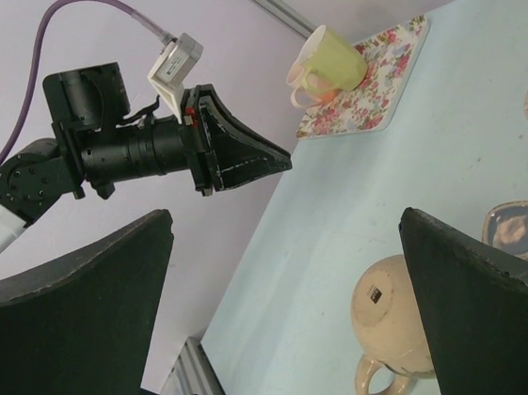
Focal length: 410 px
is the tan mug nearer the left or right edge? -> Right.
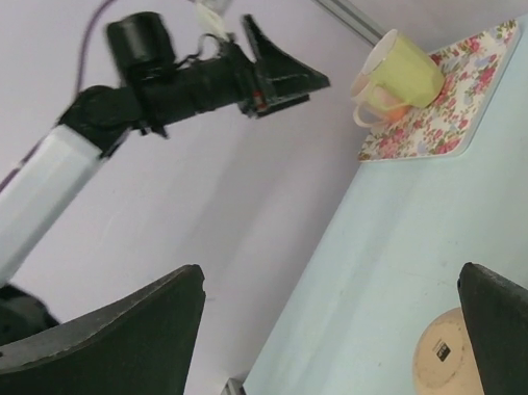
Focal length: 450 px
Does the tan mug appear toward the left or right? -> Right.
